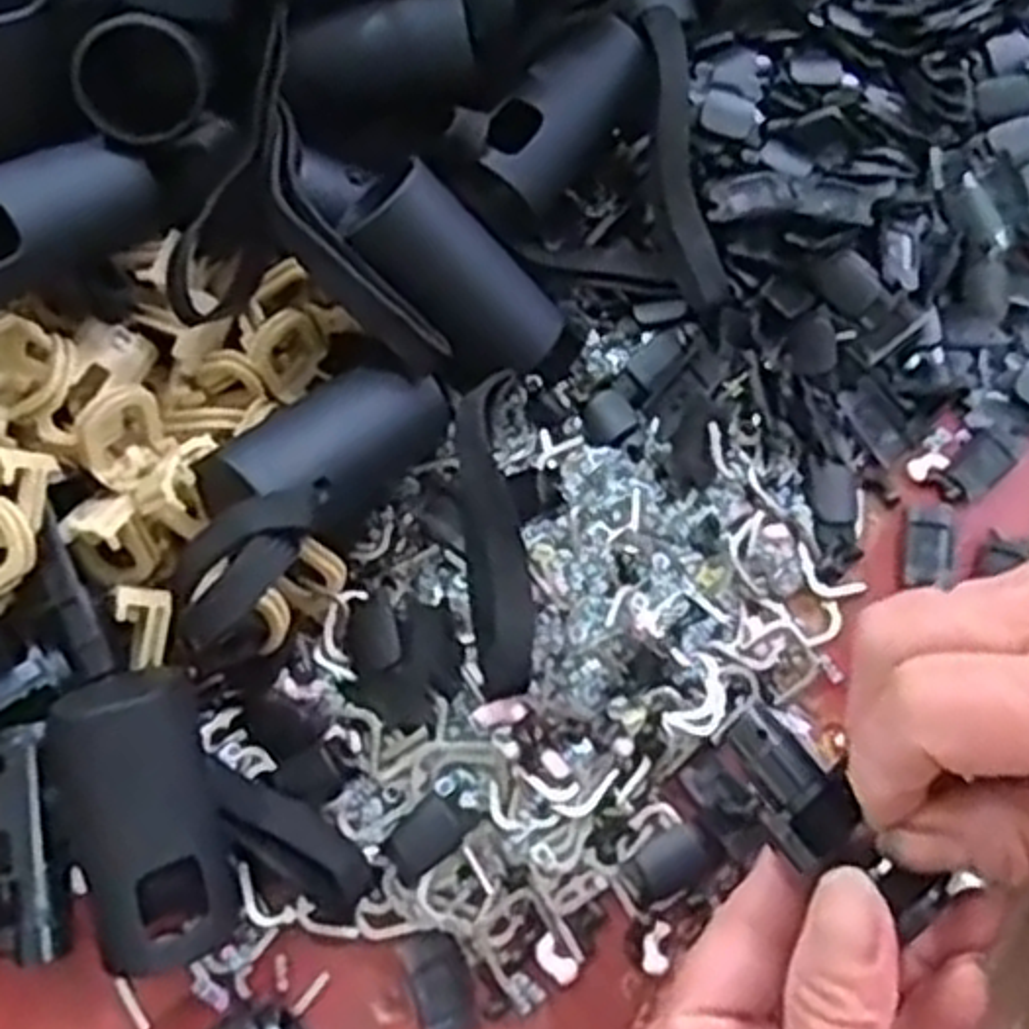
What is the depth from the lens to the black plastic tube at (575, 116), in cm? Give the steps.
Opposite edges: (633, 28), (494, 180)
Real span parallel to the image plane ≈ 5.9 cm
Span in pixels = √((633 − 494)² + (180 − 28)²) = 206 px
Focal length ≈ 1230 px
Depth = focal length × real span / span in pixels = 1230 × 5.9 / 206 = 35.2 cm
